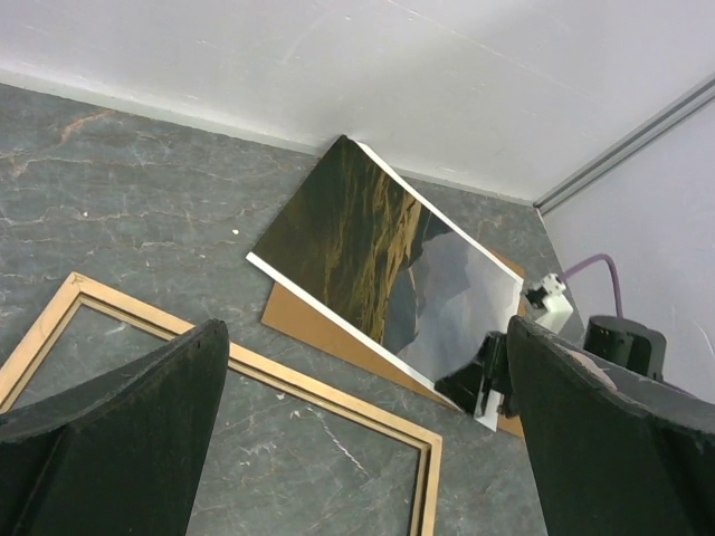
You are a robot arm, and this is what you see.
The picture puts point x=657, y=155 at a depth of 32 inches.
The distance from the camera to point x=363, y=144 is 30 inches.
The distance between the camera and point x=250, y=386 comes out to 20 inches.
